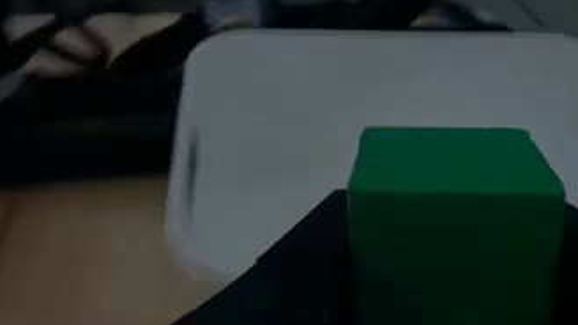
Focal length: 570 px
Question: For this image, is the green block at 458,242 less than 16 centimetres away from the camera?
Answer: yes

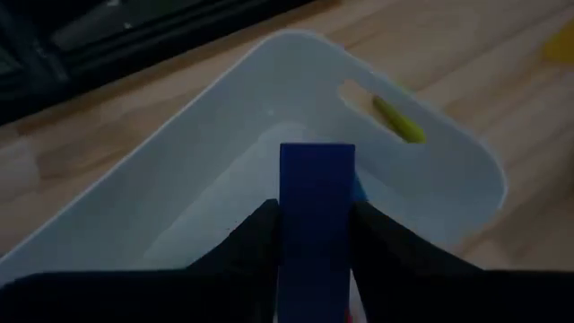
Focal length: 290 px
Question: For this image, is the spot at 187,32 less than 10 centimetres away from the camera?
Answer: no

